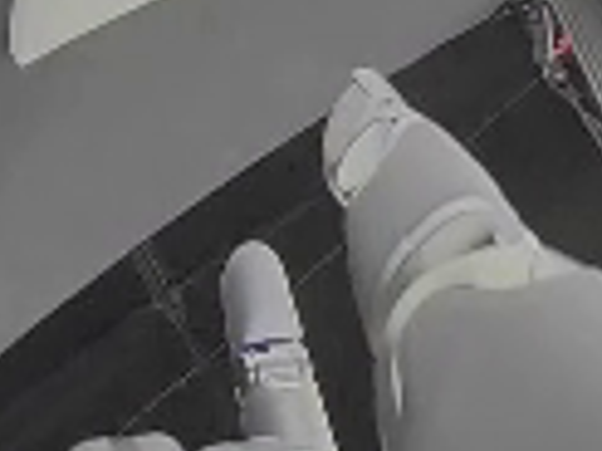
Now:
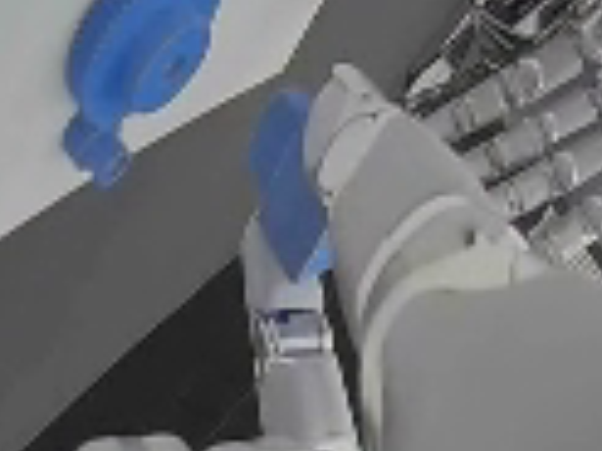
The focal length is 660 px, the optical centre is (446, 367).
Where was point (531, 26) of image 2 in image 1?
out of view
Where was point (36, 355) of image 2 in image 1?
[339, 40]
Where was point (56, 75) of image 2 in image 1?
out of view
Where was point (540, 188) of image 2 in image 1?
out of view
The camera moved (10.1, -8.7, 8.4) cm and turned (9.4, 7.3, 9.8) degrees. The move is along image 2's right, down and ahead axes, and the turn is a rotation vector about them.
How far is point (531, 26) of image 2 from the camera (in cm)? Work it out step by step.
In image 1: out of view, so can't triangulate
Depth: about 78.4 cm
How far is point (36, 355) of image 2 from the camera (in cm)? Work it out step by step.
In image 1: (339, 40)
Lens distortion: too large to triangulate
Depth: about 37.2 cm
